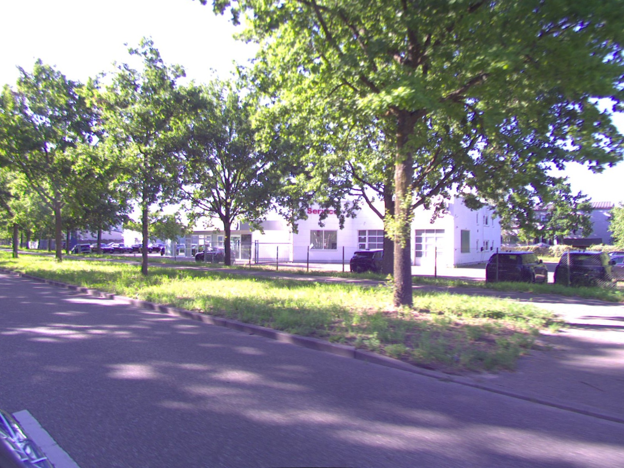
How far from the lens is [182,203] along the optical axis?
2583cm

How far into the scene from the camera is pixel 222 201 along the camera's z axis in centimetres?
2411

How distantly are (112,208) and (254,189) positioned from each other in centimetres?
2439

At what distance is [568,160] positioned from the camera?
43.8 feet

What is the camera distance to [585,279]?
14.9 m

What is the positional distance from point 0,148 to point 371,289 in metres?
24.7

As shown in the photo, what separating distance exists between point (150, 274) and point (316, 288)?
8.70 metres

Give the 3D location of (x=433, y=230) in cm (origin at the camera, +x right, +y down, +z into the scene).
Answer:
(1129, -35, 3604)

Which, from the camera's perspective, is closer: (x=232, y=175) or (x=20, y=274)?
(x=20, y=274)

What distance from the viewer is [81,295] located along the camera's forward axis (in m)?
11.6

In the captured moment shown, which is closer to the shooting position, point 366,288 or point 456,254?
point 366,288

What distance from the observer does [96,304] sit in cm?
985

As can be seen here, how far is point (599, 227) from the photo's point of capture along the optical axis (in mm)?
54488

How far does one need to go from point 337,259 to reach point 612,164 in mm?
35006

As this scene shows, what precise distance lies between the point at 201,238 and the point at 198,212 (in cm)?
3500

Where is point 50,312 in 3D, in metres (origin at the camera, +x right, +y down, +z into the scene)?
(-5.58, 1.63, 8.37)

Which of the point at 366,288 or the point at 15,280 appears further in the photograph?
the point at 15,280

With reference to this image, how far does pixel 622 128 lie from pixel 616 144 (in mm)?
401

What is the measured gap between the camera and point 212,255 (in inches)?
1292

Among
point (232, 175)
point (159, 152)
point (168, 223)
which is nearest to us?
point (159, 152)

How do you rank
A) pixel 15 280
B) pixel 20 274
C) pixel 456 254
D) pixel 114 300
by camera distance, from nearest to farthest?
pixel 114 300
pixel 15 280
pixel 20 274
pixel 456 254

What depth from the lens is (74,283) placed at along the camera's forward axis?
13.6 m

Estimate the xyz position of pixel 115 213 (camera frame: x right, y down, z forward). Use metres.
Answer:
(-19.97, -2.01, 39.67)
